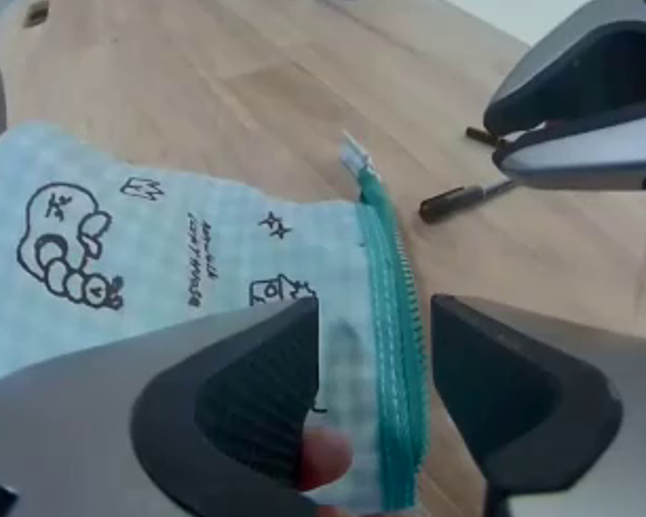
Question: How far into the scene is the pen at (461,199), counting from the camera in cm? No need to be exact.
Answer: 19 cm

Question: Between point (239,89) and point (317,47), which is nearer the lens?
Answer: point (239,89)

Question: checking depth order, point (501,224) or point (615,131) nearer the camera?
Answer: point (615,131)

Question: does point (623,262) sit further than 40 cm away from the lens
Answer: no

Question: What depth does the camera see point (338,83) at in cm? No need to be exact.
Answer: 25 cm

